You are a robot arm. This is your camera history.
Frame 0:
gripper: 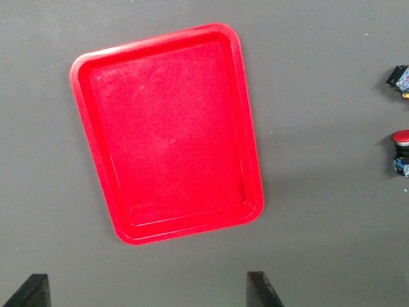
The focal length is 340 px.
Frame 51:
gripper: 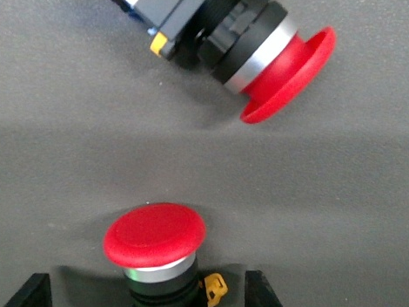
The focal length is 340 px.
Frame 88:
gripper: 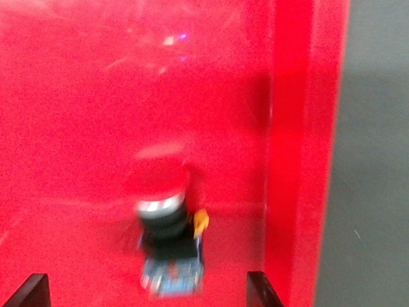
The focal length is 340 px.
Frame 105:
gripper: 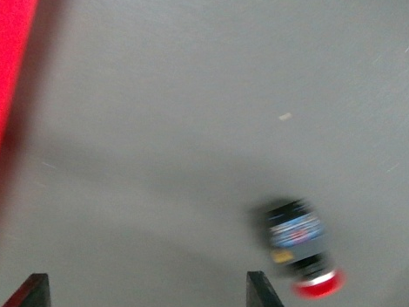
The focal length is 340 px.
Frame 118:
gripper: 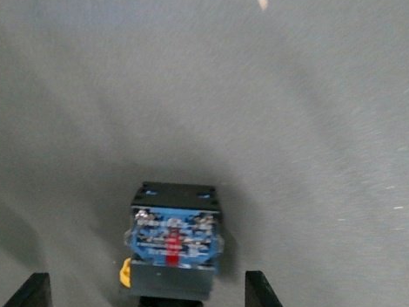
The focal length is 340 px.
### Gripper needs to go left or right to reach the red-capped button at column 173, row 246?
Looks like right.

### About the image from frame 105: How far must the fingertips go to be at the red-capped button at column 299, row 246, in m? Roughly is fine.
The red-capped button at column 299, row 246 is 0.16 m away.

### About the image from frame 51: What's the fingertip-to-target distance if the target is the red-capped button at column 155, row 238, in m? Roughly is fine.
Close to 0.06 m.

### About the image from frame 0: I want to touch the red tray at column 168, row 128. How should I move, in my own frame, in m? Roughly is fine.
Should be 0.01 m right, 0.09 m up and 0.41 m forward.

